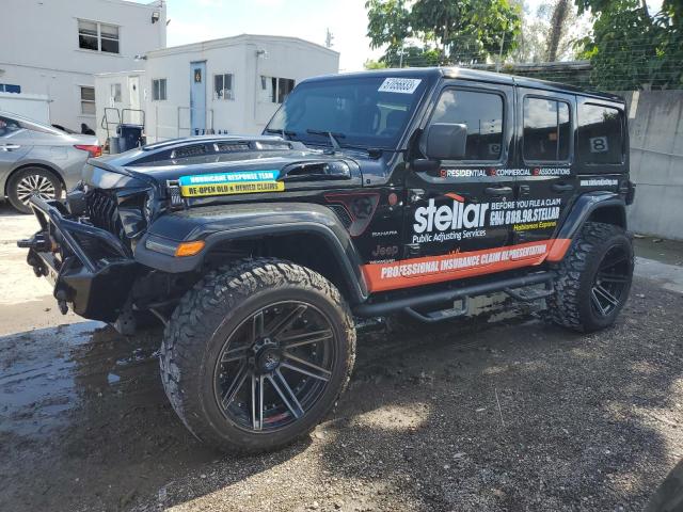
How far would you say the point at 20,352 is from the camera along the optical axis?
3961mm

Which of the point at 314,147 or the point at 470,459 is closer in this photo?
the point at 470,459

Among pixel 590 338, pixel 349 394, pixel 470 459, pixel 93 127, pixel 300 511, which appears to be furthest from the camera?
pixel 93 127

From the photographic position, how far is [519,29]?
13.2 metres

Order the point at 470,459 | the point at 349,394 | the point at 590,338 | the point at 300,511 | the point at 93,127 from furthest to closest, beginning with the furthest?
the point at 93,127 → the point at 590,338 → the point at 349,394 → the point at 470,459 → the point at 300,511

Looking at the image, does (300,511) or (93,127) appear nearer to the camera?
(300,511)

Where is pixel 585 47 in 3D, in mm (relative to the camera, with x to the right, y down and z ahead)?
(4399, -3763, 9977)

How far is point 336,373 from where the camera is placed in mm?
3051

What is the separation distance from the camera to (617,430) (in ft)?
10.9

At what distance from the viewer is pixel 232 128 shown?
1359 centimetres

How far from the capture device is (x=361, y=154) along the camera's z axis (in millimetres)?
3432

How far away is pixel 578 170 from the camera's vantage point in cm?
457

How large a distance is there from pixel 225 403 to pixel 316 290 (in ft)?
2.37

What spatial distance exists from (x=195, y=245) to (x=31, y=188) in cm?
692

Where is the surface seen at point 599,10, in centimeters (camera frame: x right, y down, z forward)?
(446, -426, 957)

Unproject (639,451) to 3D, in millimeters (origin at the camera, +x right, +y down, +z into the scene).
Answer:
(1680, 1103, 3115)

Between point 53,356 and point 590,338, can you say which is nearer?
point 53,356

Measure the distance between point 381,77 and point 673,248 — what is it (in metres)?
7.06

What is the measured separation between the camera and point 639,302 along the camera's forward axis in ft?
19.6

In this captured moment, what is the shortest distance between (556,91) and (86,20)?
23.3m

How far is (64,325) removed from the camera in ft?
14.7

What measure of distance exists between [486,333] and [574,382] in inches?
39.7

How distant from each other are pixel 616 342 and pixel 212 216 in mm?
3763
